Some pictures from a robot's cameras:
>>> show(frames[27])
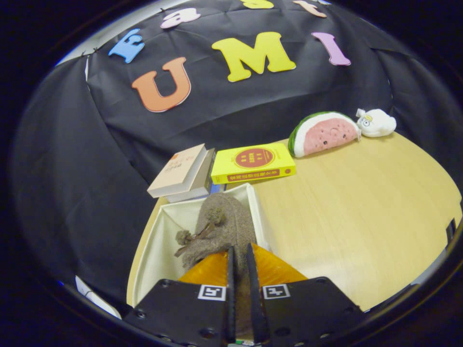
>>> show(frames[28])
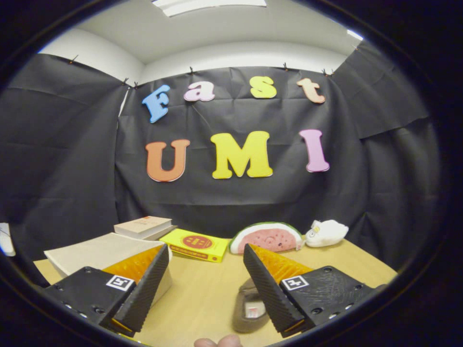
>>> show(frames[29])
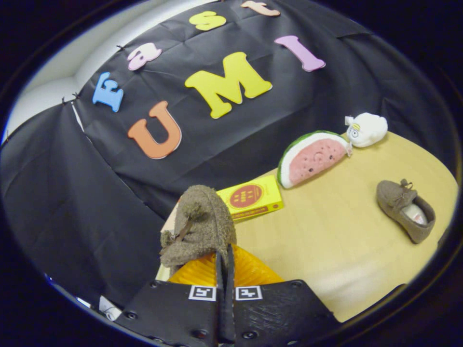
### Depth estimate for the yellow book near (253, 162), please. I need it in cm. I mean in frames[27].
50 cm

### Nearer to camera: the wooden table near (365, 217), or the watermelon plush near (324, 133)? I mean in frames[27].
The wooden table

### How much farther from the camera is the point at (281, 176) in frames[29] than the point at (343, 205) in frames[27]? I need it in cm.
25 cm

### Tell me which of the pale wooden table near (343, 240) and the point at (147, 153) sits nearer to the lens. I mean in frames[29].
The pale wooden table near (343, 240)

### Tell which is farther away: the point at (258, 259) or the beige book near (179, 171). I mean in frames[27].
The beige book near (179, 171)

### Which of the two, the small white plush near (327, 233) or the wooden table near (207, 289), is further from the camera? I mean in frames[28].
The small white plush

